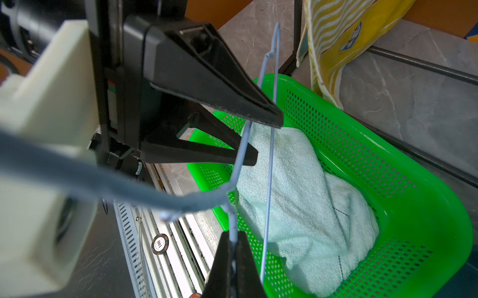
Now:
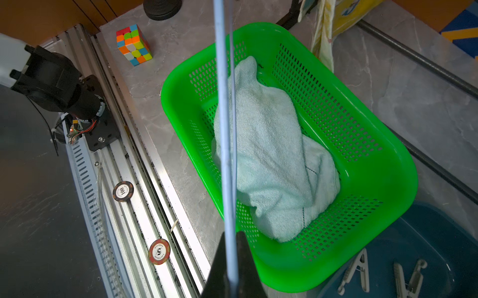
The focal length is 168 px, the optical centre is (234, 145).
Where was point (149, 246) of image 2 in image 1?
out of view
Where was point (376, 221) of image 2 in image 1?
[427, 279]
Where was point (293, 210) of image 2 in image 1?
[328, 259]
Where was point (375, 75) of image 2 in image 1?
[395, 96]
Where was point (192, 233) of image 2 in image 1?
hidden
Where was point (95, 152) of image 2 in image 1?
[135, 207]
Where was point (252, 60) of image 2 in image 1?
hidden
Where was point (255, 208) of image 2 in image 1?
[284, 259]
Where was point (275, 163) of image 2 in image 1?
[298, 208]
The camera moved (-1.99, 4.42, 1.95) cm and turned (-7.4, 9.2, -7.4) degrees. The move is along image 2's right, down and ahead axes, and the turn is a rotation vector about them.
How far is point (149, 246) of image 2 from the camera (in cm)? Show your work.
Same point in image 1: out of view, so can't triangulate
Depth ≈ 32.1 cm
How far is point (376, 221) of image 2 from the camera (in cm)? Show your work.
Same point in image 1: (427, 279)
Lens distortion: small, but non-square pixels can throw off triangulation
Depth ≈ 21.4 cm
